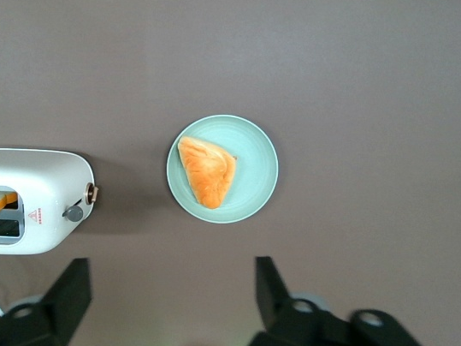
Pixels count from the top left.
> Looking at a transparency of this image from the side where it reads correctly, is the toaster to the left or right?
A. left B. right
A
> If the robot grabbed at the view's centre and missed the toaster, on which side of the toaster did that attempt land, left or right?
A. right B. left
A
